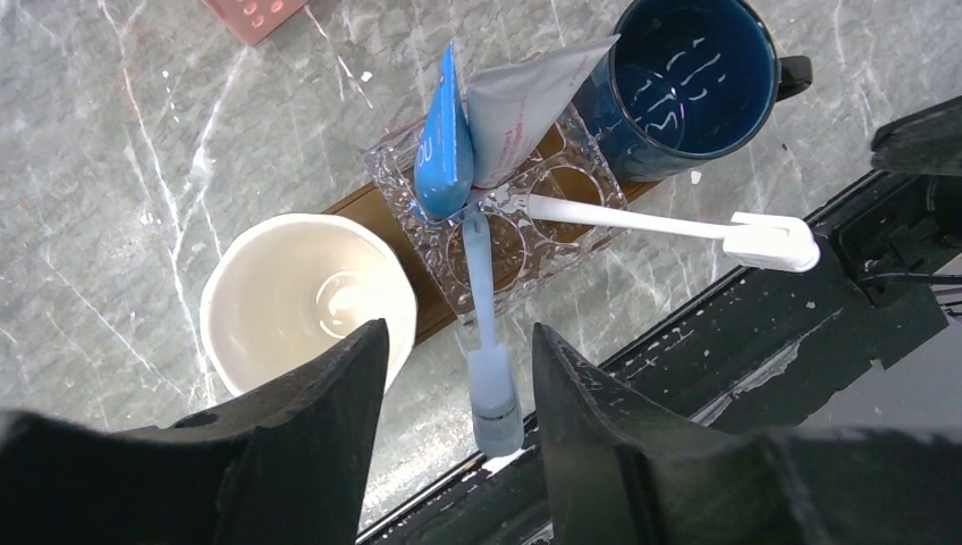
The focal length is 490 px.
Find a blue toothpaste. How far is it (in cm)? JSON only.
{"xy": [446, 153], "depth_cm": 16.6}
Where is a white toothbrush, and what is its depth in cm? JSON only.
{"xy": [769, 243], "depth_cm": 17.5}
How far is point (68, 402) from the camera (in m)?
0.306
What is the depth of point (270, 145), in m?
0.322
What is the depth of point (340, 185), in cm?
32.7
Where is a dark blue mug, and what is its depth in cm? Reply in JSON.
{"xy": [683, 90], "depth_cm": 30.0}
